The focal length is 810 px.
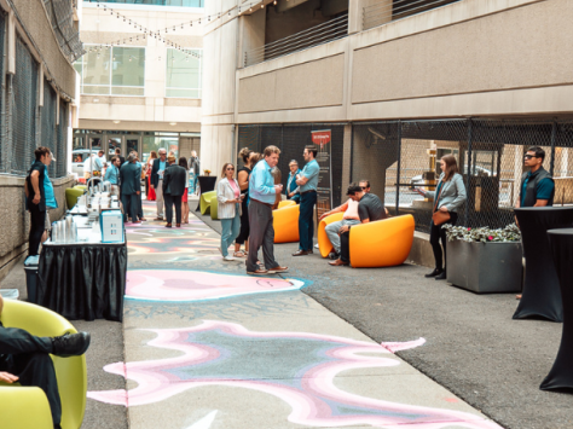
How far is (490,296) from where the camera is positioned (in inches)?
414

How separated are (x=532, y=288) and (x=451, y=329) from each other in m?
1.22

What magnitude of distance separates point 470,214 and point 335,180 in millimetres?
5976

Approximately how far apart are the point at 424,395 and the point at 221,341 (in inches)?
95.4

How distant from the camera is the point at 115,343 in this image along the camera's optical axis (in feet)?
25.0

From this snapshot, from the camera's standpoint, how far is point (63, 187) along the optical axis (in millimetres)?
24816

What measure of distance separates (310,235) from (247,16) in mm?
14217

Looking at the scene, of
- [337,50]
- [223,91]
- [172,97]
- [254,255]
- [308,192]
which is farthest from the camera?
[172,97]

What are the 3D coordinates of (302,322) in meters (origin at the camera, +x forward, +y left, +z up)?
(8.81, -0.18, -1.17)

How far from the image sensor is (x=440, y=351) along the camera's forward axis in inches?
291

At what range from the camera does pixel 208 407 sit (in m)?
5.64

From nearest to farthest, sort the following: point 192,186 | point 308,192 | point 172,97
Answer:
point 308,192, point 192,186, point 172,97

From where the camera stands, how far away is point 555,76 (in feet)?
35.9

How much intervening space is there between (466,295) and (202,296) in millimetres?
3424

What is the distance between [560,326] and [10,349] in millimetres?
6104

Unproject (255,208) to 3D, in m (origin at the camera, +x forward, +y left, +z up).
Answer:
(12.12, 0.45, 0.09)

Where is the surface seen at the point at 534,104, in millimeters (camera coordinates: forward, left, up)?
(11409, -3523, 1561)

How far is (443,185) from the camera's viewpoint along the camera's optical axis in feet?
39.1

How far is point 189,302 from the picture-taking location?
9.85 metres

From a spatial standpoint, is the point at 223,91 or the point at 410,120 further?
the point at 223,91

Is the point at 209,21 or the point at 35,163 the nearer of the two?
the point at 35,163

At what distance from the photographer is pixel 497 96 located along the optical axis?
40.4 ft

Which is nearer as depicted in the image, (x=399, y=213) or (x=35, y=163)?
(x=35, y=163)
